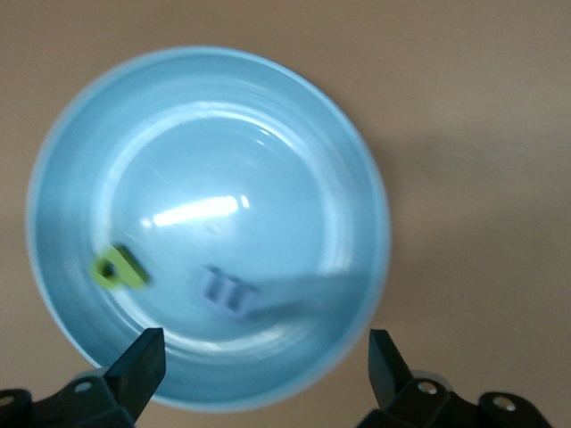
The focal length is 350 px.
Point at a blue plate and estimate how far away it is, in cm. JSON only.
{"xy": [294, 143], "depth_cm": 19.7}
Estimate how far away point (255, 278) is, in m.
0.21
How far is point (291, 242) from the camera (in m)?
0.21
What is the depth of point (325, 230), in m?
0.20
